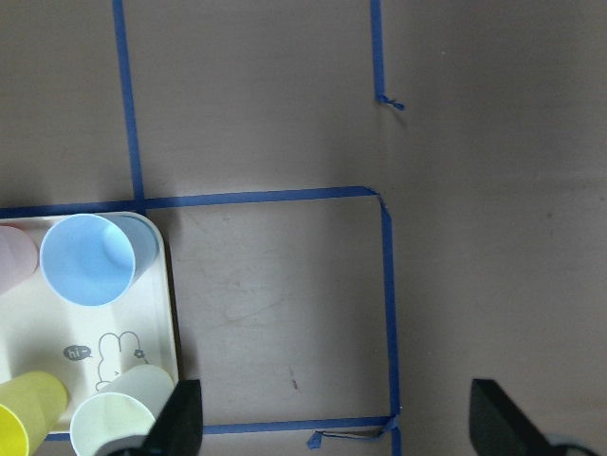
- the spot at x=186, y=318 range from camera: 446 millimeters.
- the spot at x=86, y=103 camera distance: 420 millimeters.
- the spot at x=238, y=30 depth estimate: 411 millimeters.
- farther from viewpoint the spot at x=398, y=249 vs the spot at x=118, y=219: The spot at x=398, y=249.
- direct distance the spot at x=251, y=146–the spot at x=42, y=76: 209 millimeters.
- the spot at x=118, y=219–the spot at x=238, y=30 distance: 206 millimeters.
